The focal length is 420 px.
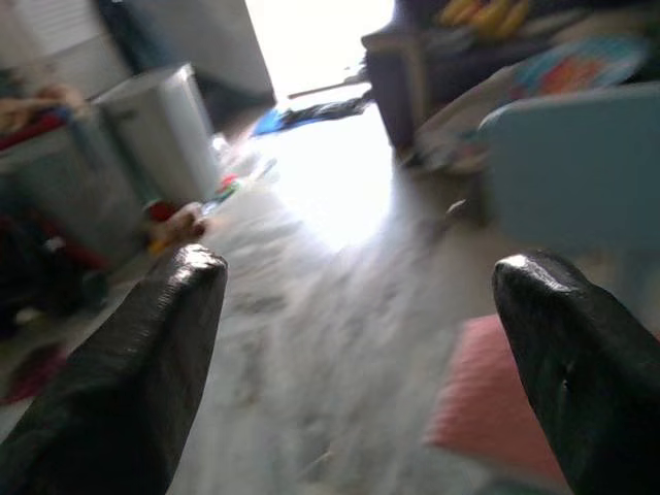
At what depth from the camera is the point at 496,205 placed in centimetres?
55.0

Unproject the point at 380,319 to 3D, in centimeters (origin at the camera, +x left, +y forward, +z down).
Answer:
(-11.8, 111.7, 19.0)

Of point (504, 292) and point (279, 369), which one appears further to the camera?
point (279, 369)

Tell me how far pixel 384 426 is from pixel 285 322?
42.4cm

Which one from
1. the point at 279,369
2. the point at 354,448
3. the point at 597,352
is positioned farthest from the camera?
the point at 279,369

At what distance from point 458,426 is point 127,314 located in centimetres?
51.5

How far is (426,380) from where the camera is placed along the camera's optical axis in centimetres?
94.8

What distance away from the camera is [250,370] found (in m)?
1.093

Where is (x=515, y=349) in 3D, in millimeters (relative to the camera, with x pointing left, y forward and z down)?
(-40, 94, 23)

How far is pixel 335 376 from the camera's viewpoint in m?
1.013

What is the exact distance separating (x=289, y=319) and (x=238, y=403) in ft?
0.894

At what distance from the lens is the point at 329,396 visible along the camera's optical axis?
975 millimetres

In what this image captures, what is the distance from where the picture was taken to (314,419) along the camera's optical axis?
0.942 metres

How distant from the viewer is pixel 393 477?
0.821m

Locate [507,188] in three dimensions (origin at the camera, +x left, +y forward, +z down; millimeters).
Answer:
(-218, 535, -75)

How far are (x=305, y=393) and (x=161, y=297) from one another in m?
0.985

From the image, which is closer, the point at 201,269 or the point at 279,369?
the point at 201,269

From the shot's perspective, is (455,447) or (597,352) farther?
(455,447)

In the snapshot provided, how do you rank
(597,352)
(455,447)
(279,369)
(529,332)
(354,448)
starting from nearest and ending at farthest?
(597,352), (529,332), (455,447), (354,448), (279,369)

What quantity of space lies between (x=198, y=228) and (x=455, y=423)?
55.51 inches

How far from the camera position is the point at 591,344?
66 mm

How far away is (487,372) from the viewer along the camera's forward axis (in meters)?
0.538

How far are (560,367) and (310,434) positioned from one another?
36.72 inches
